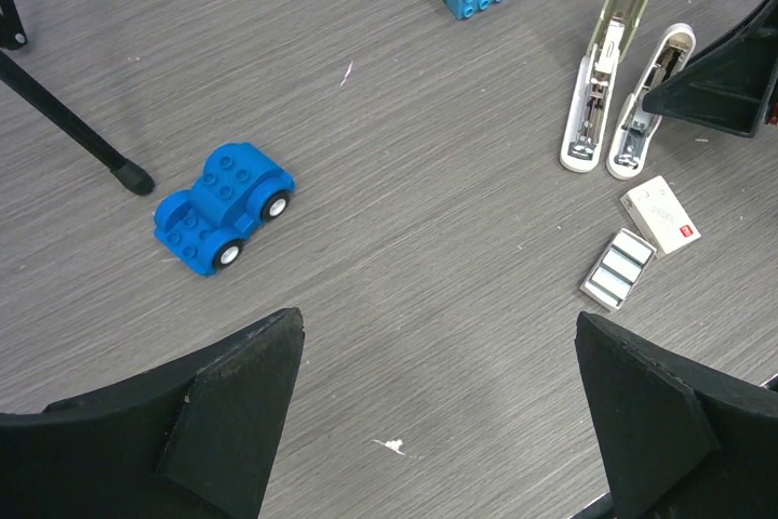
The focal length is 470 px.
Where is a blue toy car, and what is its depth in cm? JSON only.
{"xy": [209, 216], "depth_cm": 31.9}
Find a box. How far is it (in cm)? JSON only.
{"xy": [654, 208], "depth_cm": 34.4}
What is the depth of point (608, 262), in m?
0.336
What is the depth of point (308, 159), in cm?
36.5
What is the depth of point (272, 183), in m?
0.328
